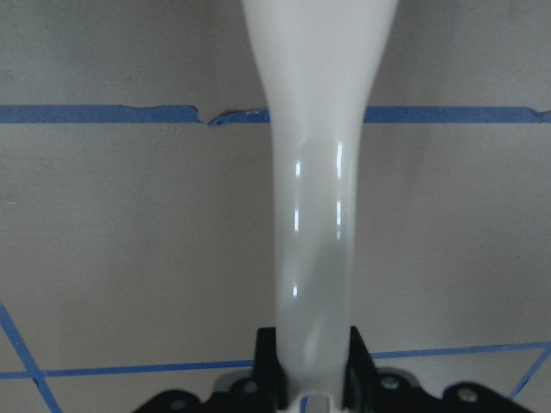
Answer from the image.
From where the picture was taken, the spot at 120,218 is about 25.0 cm away.
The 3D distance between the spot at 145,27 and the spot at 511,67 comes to 18.7 cm.
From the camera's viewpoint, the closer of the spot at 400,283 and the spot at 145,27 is the spot at 145,27.
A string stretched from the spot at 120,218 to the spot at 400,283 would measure 20.9 cm.
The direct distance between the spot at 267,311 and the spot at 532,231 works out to 20.5 cm.
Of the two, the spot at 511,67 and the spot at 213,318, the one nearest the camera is the spot at 511,67.
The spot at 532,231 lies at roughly 28.7 cm from the camera.
